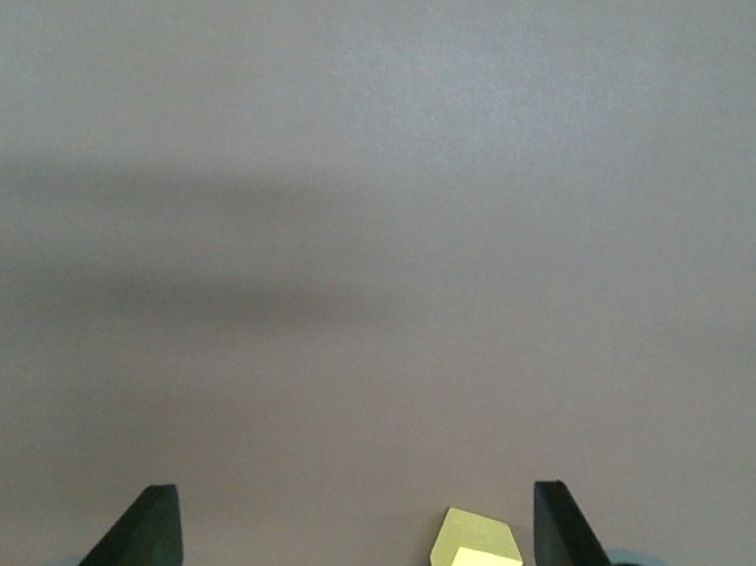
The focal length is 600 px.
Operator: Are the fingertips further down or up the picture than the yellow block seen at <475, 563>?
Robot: Up
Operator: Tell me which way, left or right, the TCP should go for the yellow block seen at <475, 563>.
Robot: Right
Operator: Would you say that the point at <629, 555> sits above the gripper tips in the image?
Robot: No
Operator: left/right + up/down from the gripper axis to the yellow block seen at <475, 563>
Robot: 83 mm to the right, 239 mm down
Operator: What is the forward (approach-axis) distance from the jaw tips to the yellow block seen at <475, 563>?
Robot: 341 mm
